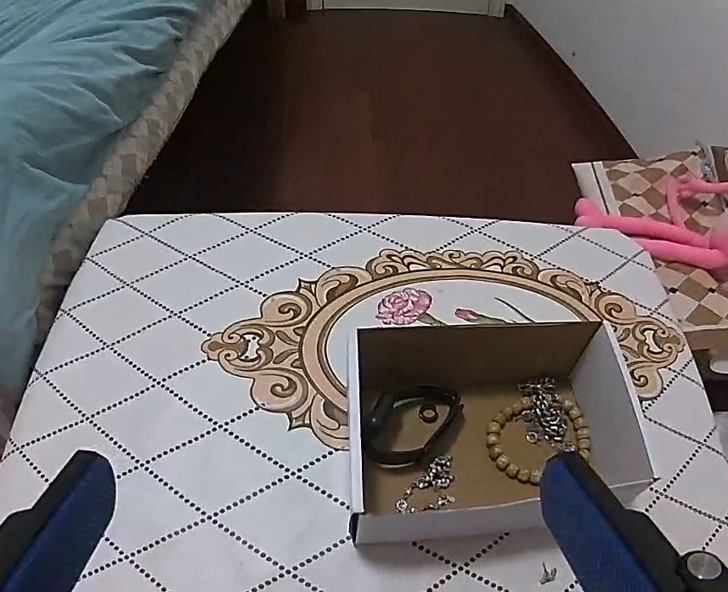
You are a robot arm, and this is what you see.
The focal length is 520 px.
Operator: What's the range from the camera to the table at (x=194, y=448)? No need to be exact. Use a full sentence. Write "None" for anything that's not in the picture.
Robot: The z-distance from the camera to the table at (x=194, y=448) is 332 millimeters.
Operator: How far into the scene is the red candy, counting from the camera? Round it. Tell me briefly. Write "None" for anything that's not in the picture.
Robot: None
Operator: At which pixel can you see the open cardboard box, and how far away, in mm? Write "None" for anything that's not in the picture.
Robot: (x=618, y=397), 304 millimeters
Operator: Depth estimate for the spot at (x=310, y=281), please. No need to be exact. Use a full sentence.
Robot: The distance from the camera to the spot at (x=310, y=281) is 438 millimeters.
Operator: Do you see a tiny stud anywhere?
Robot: Yes.
